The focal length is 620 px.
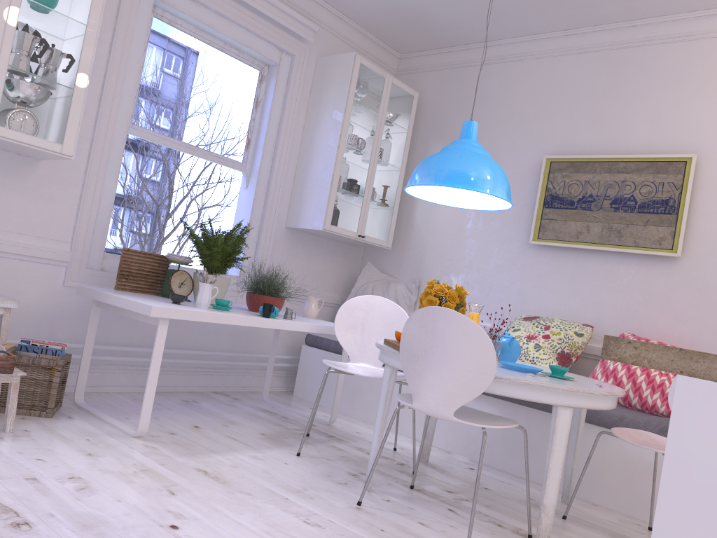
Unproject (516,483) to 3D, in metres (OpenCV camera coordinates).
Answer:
(0.84, 1.13, 3.29)

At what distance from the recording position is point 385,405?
2.70m

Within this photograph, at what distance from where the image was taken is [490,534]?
2442mm

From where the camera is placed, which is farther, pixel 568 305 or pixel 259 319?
pixel 568 305

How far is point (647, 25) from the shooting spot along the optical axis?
4.06 m

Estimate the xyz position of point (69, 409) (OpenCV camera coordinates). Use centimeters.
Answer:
(-146, 71, 314)

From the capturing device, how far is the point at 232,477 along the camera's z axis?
256 cm

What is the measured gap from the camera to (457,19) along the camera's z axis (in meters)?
4.52

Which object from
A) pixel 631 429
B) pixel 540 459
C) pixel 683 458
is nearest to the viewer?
pixel 683 458

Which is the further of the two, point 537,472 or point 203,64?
point 203,64

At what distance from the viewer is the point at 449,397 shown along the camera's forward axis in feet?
7.58

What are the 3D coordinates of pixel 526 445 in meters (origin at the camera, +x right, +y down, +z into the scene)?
(0.67, 0.70, 2.48)

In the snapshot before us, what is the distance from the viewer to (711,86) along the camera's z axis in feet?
12.5

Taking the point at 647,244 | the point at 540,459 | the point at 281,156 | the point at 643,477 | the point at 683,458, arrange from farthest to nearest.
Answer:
the point at 281,156
the point at 647,244
the point at 540,459
the point at 643,477
the point at 683,458

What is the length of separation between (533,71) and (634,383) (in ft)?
7.95

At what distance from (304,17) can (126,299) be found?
2548 millimetres

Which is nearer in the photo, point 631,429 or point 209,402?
point 631,429

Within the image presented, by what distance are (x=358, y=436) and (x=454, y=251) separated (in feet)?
5.75

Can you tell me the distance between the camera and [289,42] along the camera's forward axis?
4.50m

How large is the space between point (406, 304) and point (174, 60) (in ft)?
8.06

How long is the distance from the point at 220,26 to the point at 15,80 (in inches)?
63.7

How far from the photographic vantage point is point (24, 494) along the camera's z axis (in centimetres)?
202

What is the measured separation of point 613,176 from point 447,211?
1294 mm
